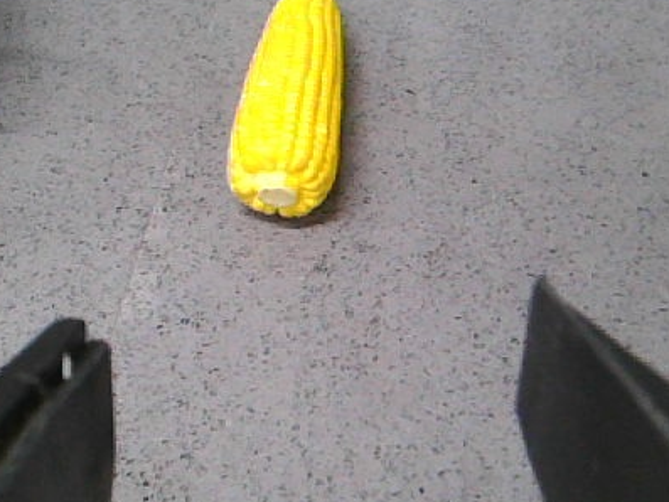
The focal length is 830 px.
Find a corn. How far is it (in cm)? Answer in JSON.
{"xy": [287, 128], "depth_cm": 37.3}
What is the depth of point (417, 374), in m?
0.330
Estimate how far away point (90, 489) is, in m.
0.106
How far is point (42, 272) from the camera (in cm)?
37.2
